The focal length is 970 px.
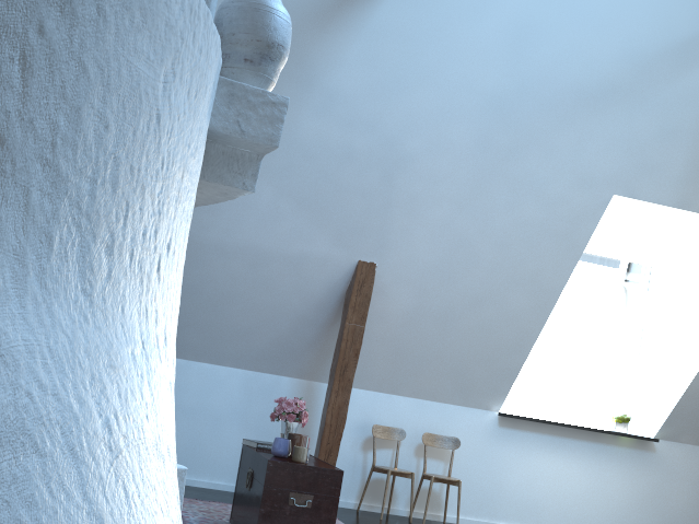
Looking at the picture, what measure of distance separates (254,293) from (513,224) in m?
1.95

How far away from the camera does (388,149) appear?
6569 mm

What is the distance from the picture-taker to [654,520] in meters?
8.36

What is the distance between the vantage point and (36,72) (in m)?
1.33

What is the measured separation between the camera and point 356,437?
25.4ft

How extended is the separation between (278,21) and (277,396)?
5.50 m

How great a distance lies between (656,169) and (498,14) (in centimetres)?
168

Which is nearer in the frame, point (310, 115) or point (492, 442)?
point (310, 115)

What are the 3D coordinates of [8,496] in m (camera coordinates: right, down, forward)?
(-0.40, 0.27, 1.11)

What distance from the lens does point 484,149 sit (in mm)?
6634

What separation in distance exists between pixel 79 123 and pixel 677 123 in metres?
5.89

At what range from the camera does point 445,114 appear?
6459mm

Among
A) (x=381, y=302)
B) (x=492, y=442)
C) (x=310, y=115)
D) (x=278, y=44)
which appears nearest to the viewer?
(x=278, y=44)

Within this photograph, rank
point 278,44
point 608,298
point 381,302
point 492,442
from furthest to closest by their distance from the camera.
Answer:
point 608,298 → point 492,442 → point 381,302 → point 278,44

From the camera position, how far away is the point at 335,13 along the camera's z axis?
5.99 meters

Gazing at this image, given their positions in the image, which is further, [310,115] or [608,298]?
[608,298]

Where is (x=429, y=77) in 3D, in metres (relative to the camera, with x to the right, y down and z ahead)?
(0.51, -1.18, 6.30)

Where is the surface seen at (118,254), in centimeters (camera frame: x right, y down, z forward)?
(-37, -1, 156)

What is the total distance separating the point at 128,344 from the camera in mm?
1563

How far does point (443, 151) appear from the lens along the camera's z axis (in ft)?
21.7

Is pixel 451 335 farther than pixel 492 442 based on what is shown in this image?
No

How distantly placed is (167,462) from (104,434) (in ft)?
1.08

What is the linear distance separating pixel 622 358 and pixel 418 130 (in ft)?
63.8
